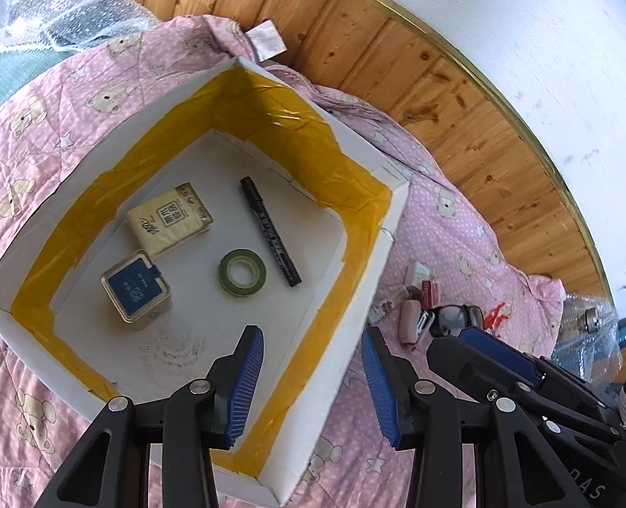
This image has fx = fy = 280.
- Estimate the distance between the camera and pixel [322, 225].
a) 13 centimeters
b) 58 centimeters
c) 21 centimeters
d) 35 centimeters
- d
- What's the distance from my viewpoint to pixel [373, 108]?
a) 81 centimeters
b) 41 centimeters
c) 58 centimeters
d) 30 centimeters
- b
- What's the distance to pixel [334, 155] from the camera position?
a) 15 centimeters
b) 29 centimeters
- b
- Distance of pixel [110, 107] from the lens?
a) 14 centimeters
b) 26 centimeters
c) 47 centimeters
- b
